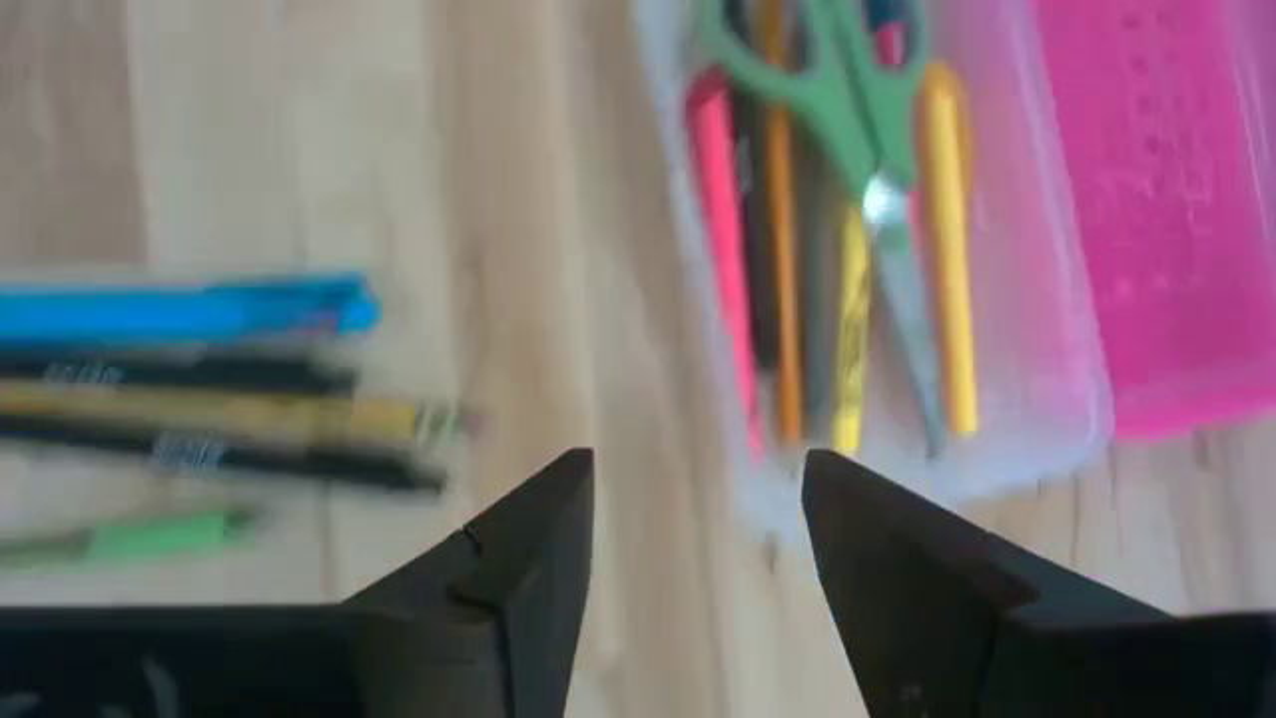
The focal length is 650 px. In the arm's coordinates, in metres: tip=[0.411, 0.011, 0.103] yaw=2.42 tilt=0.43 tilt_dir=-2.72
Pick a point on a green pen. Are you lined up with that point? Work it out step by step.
Green pen: pixel (196, 531)
Going straight down, the gripper lands at: (607, 431)
Error right in the image ≈ -0.122 m
Error up in the image ≈ -0.026 m
Image right, in the arm's axes = (cos(yaw), sin(yaw)) = (cos(2.42), sin(2.42)) = (-0.751, 0.661)
Image up, in the arm's axes = (-sin(yaw), cos(yaw)) = (-0.661, -0.751)
Move = error right × image right + error up × image up = -0.122 × (-0.751, 0.661) + (-0.026) × (-0.661, -0.751) = (0.109, -0.061) m
Target = tip + move = (0.411, 0.011) + (0.109, -0.061) = (0.520, -0.050) m
Length of the move = √(0.109² + (-0.061)²) = 0.125 m
Lined up (within 0.02 m)? 0.125 ≥ 0.02, so no
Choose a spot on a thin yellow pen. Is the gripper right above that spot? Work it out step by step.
Thin yellow pen: pixel (858, 286)
Going straight down, the gripper lands at: (607, 431)
Error right in the image ≈ 0.086 m
Error up in the image ≈ 0.050 m
Image right, in the arm's axes = (cos(yaw), sin(yaw)) = (cos(2.42), sin(2.42)) = (-0.751, 0.661)
Image up, in the arm's axes = (-sin(yaw), cos(yaw)) = (-0.661, -0.751)
Move = error right × image right + error up × image up = 0.086 × (-0.751, 0.661) + 0.050 × (-0.661, -0.751) = (-0.098, 0.019) m
Target = tip + move = (0.411, 0.011) + (-0.098, 0.019) = (0.313, 0.030) m
Length of the move = √((-0.098)² + 0.019²) = 0.100 m
Lined up (within 0.02 m)? 0.100 ≥ 0.02, so no
